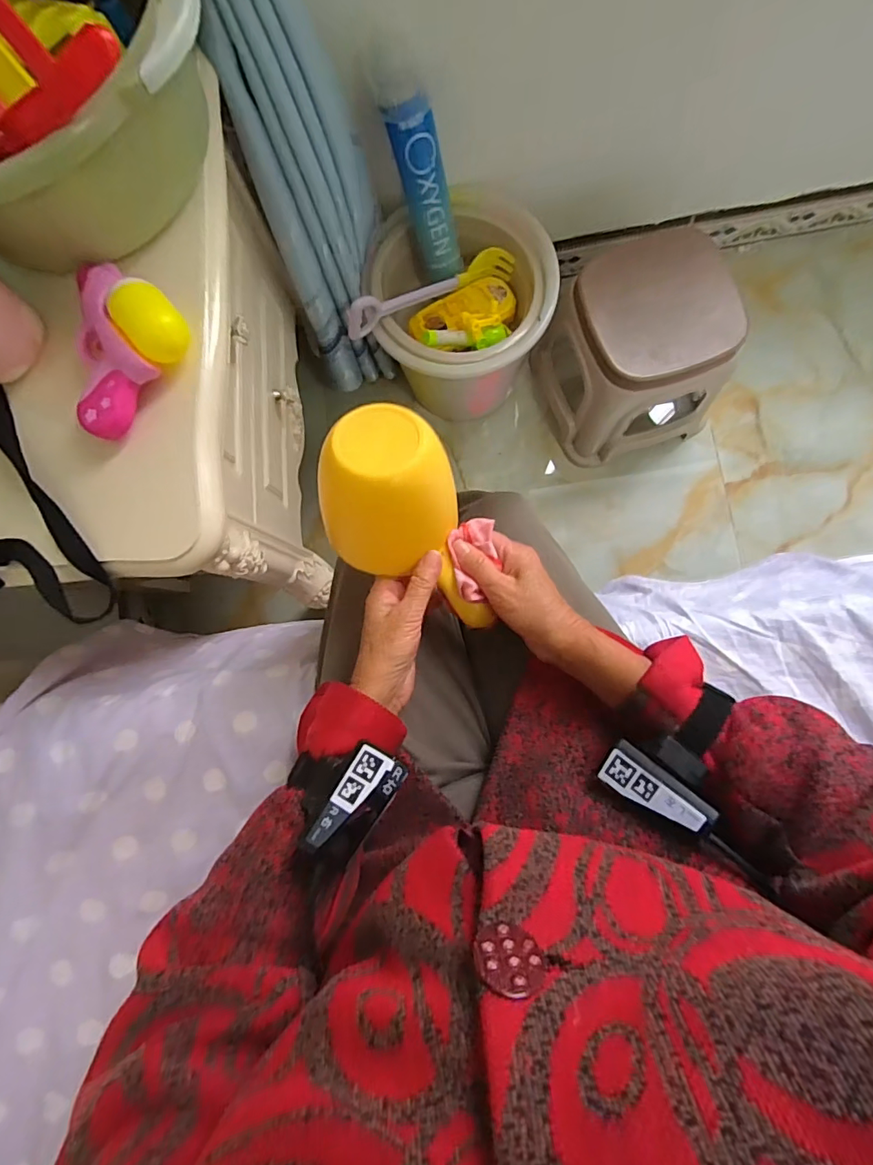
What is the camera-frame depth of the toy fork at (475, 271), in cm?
79.1
